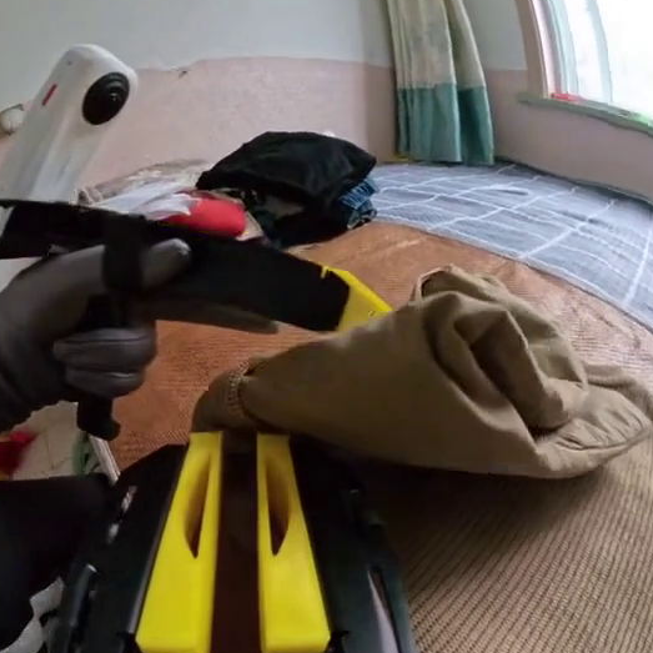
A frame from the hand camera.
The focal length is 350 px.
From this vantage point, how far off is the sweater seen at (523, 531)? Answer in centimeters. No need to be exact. Depth: 22 cm.
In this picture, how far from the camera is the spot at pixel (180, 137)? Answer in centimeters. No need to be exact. Maybe 153 cm.
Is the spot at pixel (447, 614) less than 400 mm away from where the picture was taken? yes
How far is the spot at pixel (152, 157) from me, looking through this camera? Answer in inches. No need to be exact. It's roughly 58 in from the lens.
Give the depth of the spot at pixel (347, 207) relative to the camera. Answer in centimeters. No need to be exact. It's roughly 90 cm from the lens.
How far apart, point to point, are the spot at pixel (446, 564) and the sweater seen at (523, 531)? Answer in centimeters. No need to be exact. They're about 7 cm apart.
